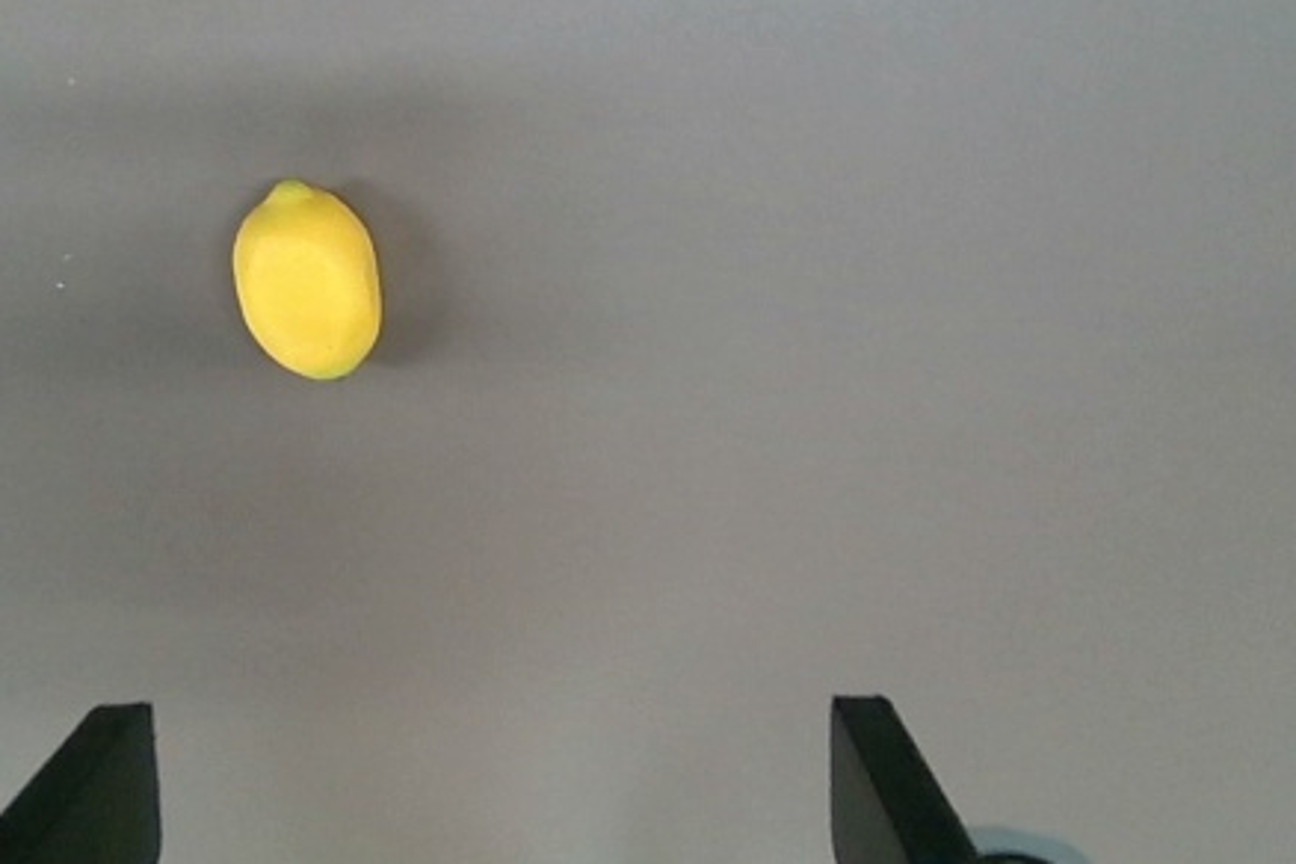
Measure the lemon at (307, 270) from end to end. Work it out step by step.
True size ≈ 8.4 cm
Edge pixels: (307, 187), (307, 377)
Size in the image = 377 - 187 = 190 px
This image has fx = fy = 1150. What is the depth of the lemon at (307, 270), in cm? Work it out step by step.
Distance = focal length · true size / size in the image = 1150 · 8.4 / 190 = 50.8 cm
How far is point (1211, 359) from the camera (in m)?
0.562
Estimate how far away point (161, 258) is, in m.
0.546
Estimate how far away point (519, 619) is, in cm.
60.0
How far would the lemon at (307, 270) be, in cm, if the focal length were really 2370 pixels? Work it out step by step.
Distance = focal length · true size / size in the image = 2370 · 8.4 / 190 = 104.8 cm
